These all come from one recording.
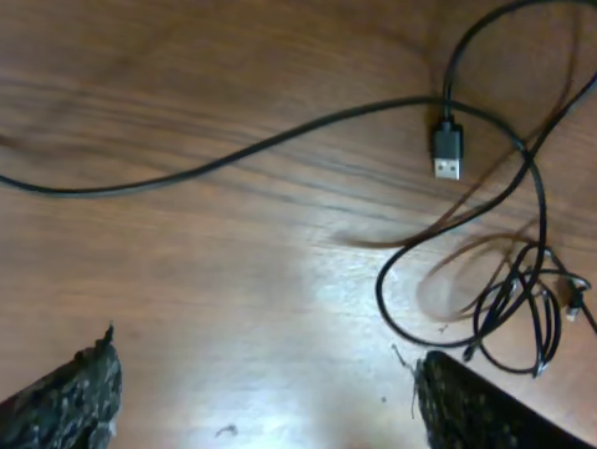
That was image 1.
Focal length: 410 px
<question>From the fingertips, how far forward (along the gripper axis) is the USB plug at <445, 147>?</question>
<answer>Approx. 129 mm.</answer>
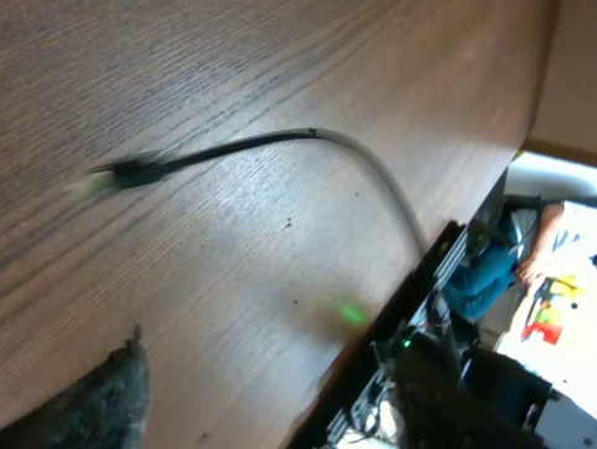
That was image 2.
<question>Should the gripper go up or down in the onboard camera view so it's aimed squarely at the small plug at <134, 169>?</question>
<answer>Up.</answer>
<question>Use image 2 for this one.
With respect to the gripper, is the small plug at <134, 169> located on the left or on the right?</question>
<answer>Left.</answer>
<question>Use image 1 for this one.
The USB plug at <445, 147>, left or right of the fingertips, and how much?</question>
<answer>Right 85 mm.</answer>
